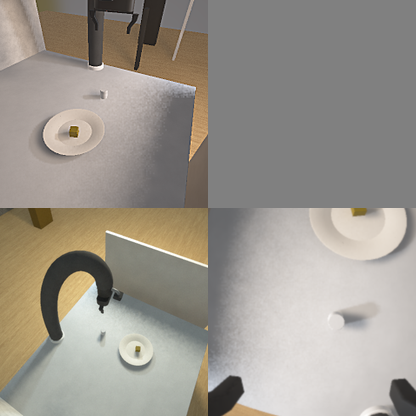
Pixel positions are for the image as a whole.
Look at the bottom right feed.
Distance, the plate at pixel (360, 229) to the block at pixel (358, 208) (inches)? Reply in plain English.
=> Measured in 3D, the distance from the plate at pixel (360, 229) to the block at pixel (358, 208) is 1.8 inches.
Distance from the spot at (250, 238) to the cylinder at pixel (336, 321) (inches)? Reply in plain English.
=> In the real scene, the cylinder at pixel (336, 321) and the spot at (250, 238) are separated by 9.8 inches, point to point.
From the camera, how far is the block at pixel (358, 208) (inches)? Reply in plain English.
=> The distance from the camera to the block at pixel (358, 208) is 11.7 inches.
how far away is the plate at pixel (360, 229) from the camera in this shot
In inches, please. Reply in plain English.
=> Along the camera's viewing axis, the plate at pixel (360, 229) is 12.9 inches out.
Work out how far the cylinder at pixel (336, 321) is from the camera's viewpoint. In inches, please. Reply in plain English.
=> Measured from the camera, the cylinder at pixel (336, 321) is 12.6 inches away.
